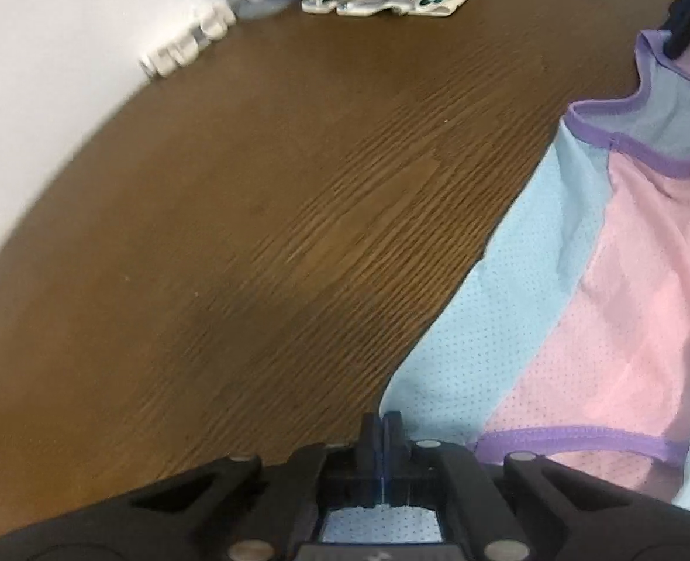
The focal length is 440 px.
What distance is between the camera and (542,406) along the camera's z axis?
146mm

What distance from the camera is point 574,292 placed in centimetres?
16.2

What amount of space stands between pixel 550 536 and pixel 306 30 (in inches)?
15.92

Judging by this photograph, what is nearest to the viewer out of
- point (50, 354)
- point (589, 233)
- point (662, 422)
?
point (662, 422)

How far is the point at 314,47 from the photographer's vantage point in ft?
1.069

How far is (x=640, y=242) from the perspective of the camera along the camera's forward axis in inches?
6.35

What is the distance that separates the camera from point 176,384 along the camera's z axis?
20.8 centimetres

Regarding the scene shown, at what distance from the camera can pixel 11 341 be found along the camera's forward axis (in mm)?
286

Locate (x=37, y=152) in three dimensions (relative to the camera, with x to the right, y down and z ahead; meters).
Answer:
(-0.339, -0.149, 0.374)

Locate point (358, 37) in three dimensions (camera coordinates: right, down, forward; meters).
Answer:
(0.007, -0.199, 0.314)

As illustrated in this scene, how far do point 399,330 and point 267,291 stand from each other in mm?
72

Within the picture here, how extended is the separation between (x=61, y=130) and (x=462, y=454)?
1.614 feet

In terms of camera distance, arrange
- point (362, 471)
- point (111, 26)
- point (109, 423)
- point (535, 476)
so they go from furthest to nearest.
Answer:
point (111, 26)
point (109, 423)
point (362, 471)
point (535, 476)

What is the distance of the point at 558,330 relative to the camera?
158mm

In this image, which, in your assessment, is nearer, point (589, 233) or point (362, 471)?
point (362, 471)

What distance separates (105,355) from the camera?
0.774 feet

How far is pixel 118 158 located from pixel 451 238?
1.013 ft

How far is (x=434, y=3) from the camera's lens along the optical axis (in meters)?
0.305

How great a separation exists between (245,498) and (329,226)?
16.1cm

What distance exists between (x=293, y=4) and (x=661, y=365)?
45.1 cm

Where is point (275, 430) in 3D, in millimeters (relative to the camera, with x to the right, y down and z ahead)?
(-31, 65, 180)

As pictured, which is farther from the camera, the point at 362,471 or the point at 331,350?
the point at 331,350
